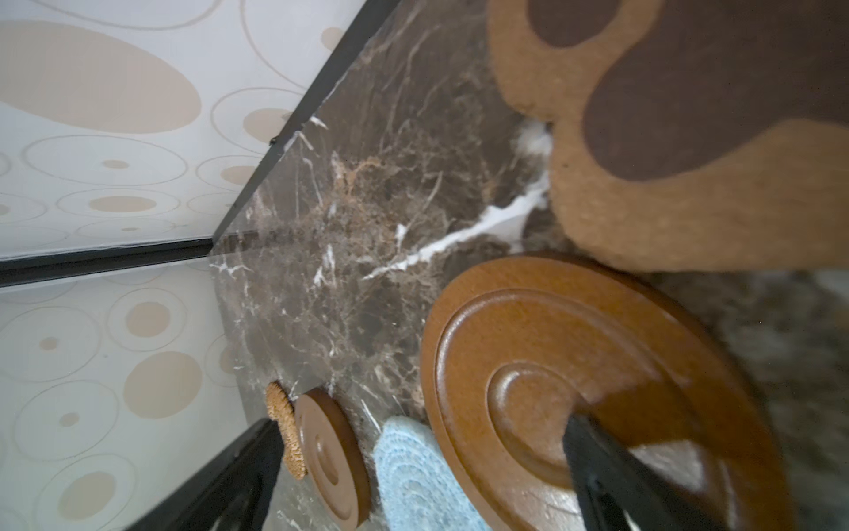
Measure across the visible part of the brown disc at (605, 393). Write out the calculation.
Real size ~ 10.2 cm
Edges: (424, 393), (750, 393)
Apparent size = 750 - 424 = 326 px
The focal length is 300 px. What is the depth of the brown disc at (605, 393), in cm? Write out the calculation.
Distance from the camera = focal length * real size / apparent size = 300 * 10.2 / 326 = 9.4 cm
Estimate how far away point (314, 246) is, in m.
0.219
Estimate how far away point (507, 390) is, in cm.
10.6
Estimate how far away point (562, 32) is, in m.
0.078
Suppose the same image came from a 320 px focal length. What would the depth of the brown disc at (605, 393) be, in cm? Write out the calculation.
Distance from the camera = focal length * real size / apparent size = 320 * 10.2 / 326 = 10.0 cm
